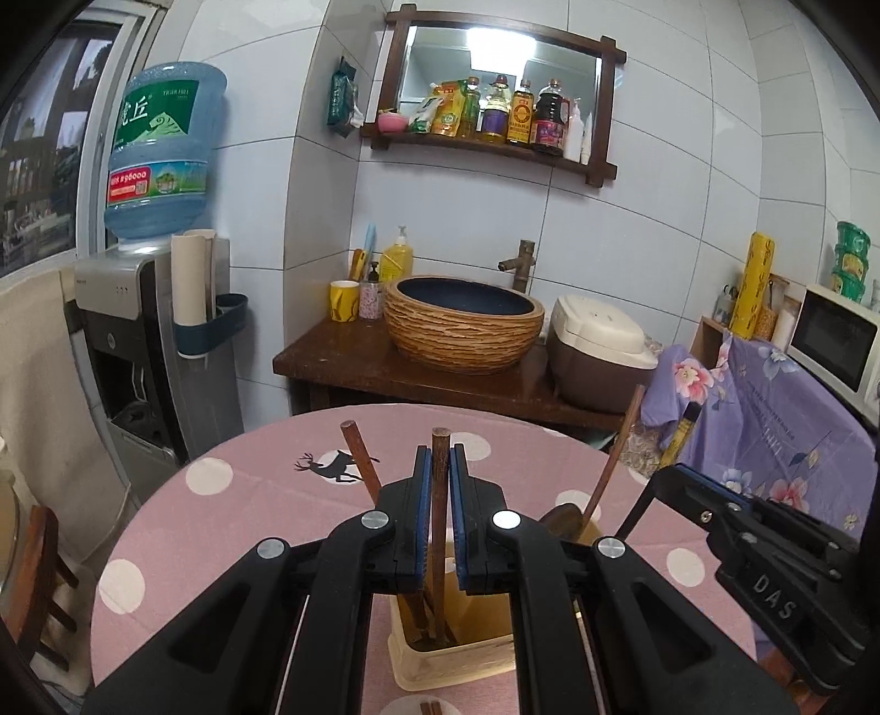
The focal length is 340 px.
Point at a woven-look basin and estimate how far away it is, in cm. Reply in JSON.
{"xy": [462, 325], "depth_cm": 63.3}
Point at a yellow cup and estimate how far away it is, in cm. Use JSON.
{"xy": [344, 300], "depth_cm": 89.8}
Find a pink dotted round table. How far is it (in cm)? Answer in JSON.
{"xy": [248, 495], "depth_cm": 34.1}
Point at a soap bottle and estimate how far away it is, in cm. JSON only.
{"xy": [396, 259], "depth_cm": 94.2}
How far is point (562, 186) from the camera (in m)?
0.86
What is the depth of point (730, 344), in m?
0.78
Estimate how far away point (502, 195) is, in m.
0.90
